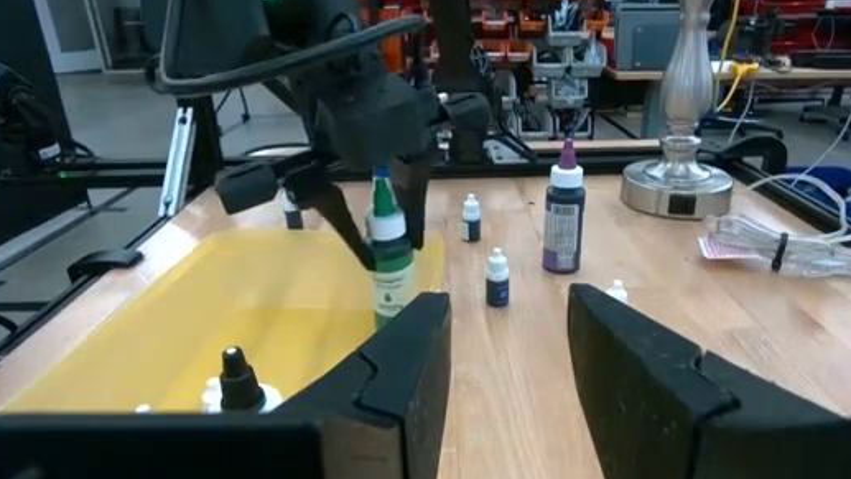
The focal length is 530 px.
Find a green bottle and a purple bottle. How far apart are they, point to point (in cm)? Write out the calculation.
Green bottle: at (387, 232), depth ≈ 35.9 cm
Purple bottle: at (563, 203), depth ≈ 45.8 cm
Offset in the image plane ≈ 14.0 cm
Depth offset = 45.8 - 35.9 = 9.9 cm
Total distance = sqrt(offset in the image plane^2 + depth offset^2) = sqrt(14.0^2 + 9.9^2) = 17.1 cm
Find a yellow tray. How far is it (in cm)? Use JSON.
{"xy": [267, 292], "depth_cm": 43.5}
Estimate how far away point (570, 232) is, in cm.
46.8
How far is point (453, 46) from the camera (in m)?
0.636
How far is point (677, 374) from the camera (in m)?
0.068
